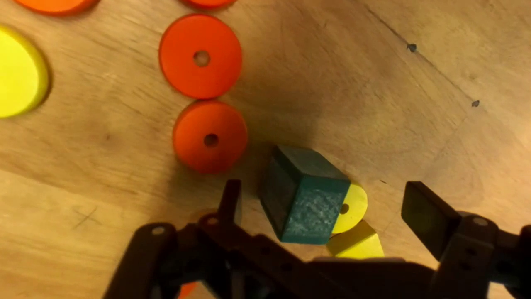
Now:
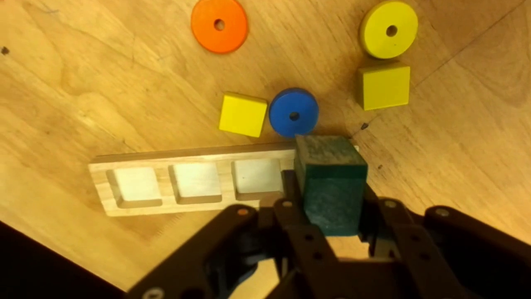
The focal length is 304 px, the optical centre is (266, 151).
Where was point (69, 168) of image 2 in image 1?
out of view
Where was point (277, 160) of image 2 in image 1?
out of view
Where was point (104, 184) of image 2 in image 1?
out of view
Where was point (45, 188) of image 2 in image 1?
out of view
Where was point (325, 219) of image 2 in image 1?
moved
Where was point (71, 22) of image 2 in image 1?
out of view
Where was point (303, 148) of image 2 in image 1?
moved
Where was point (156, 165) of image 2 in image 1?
out of view
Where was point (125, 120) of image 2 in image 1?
out of view
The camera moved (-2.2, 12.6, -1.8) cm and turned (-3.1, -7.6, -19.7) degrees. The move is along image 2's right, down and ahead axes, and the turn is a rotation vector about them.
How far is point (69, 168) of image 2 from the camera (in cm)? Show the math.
Match in image 1: out of view, so can't triangulate
Depth by eye ≈ 25.7 cm
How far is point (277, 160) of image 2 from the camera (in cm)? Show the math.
Match in image 1: out of view, so can't triangulate
Depth by eye ≈ 24.9 cm
